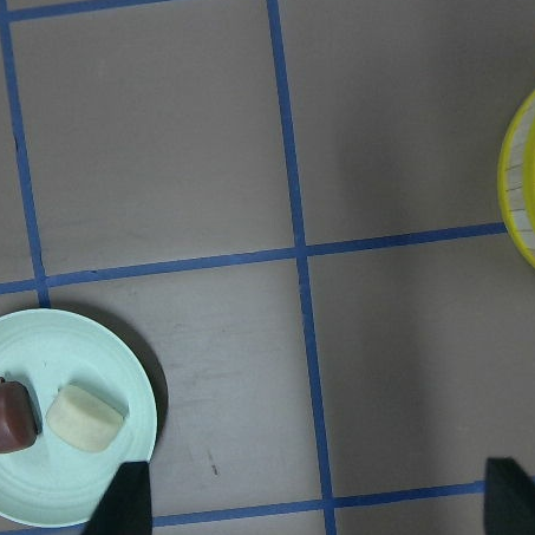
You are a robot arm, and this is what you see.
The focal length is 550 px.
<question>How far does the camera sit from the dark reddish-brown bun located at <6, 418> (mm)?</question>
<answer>475 mm.</answer>
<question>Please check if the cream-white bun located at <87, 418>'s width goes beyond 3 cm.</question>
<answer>yep</answer>
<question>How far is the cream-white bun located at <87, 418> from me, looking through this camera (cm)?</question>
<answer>47.4 cm, roughly.</answer>
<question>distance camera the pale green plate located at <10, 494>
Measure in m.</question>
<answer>Roughly 0.510 m from the viewpoint.</answer>
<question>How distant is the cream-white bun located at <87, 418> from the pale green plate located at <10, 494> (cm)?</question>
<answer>It's about 12.3 cm.</answer>
